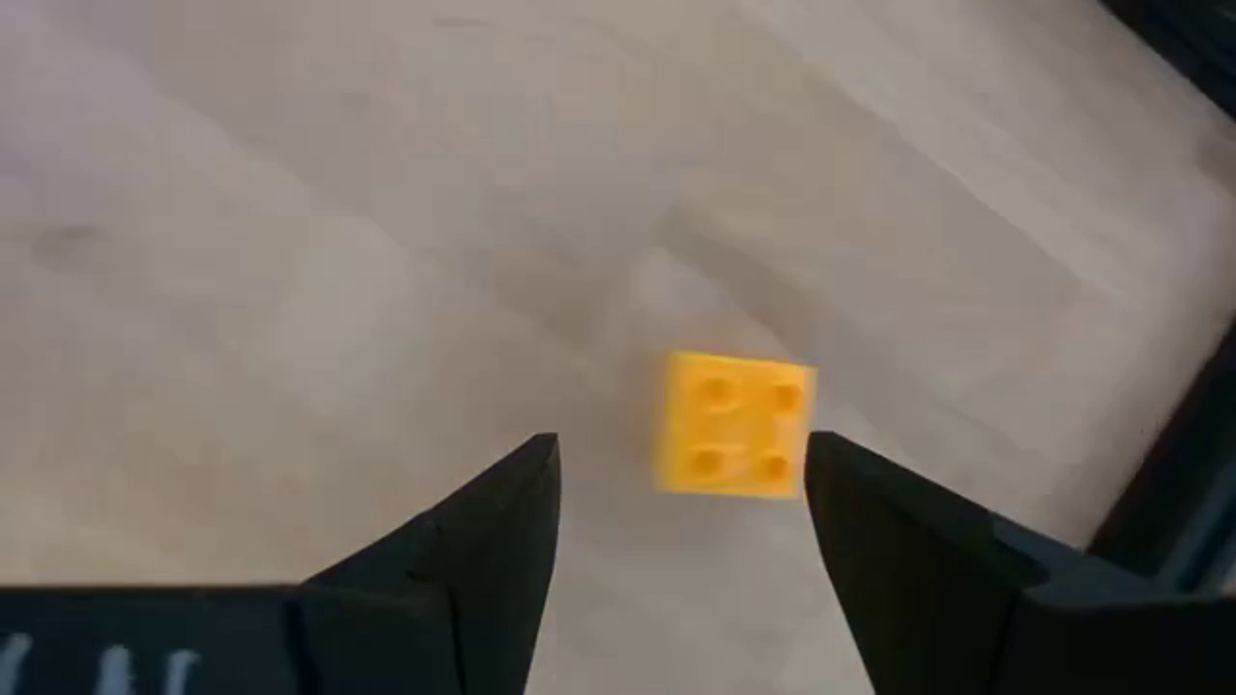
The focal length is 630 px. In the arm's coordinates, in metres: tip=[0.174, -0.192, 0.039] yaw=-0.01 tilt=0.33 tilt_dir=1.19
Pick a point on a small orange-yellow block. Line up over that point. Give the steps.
Small orange-yellow block: at (736, 398)
Spot straight below the gripper: (641, 417)
Gap right in the image ~ 0.018 m
Gap up in the image ~ 0.007 m
Image right, in the arm's axes = (cos(yaw), sin(yaw)) = (cos(-0.01), sin(-0.01)) = (1.000, -0.010)
Image up, in the arm's axes = (-sin(yaw), cos(yaw)) = (0.010, 1.000)
Move = gap right * image right + gap up * image up = 0.018 * (1.000, -0.010) + 0.007 * (0.010, 1.000) = (0.018, 0.007) m
Goal = tip + move = (0.174, -0.192) + (0.018, 0.007) = (0.192, -0.185) m
Distance to move = sqrt(0.018**2 + 0.007**2) = 0.019 m
Lined up before moving (within 0.02 m)? 0.019 < 0.02, so yes
